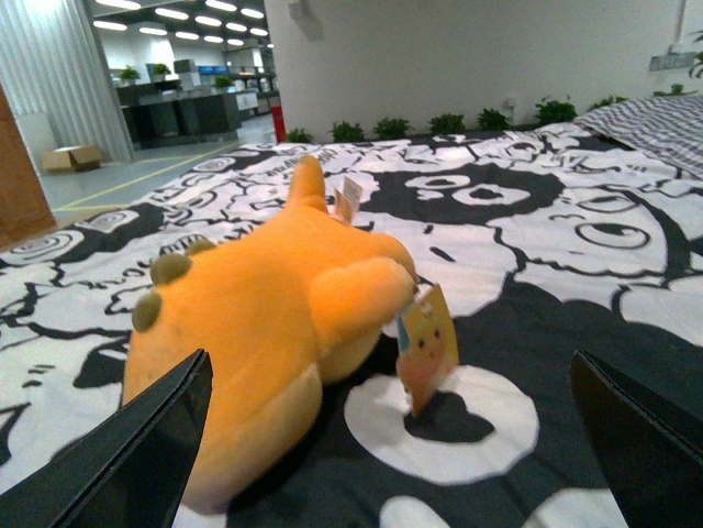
point (702, 195) z distance from camera ... 575 mm.
point (638, 165) distance from viewpoint ... 756 mm.
depth to point (397, 243) ... 328 mm.
farther from viewpoint point (80, 464) vs point (387, 449) ... Point (387, 449).
